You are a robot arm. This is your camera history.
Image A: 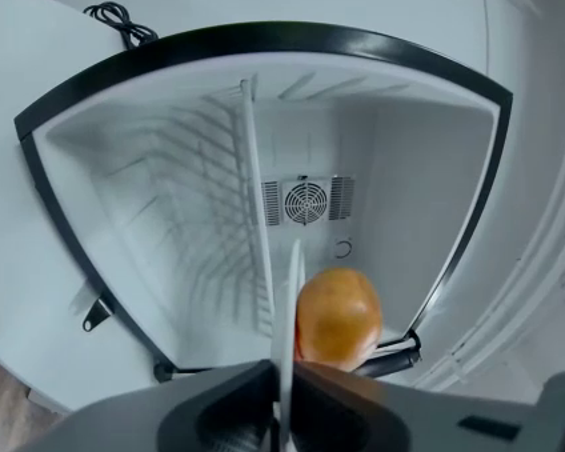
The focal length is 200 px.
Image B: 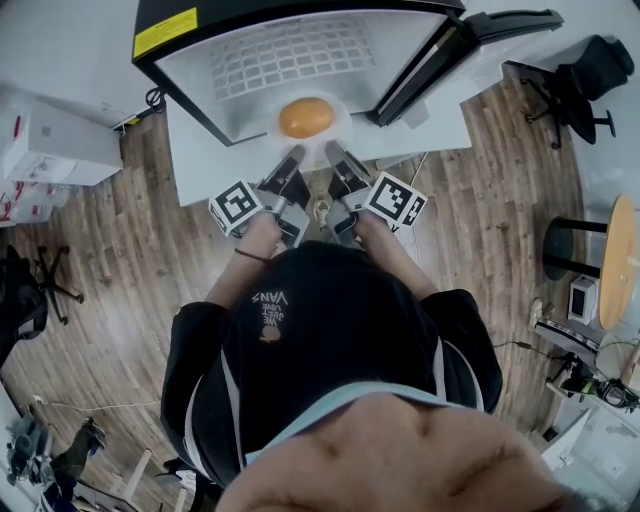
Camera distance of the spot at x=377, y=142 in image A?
The depth is 13.3in.
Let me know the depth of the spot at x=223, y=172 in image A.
I'd say 13.3in.
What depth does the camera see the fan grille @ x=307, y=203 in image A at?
Estimated at 14.9in.
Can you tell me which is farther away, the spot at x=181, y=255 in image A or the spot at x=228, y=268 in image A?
That's the spot at x=228, y=268 in image A.
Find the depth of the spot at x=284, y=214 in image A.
I'd estimate 15.2in.
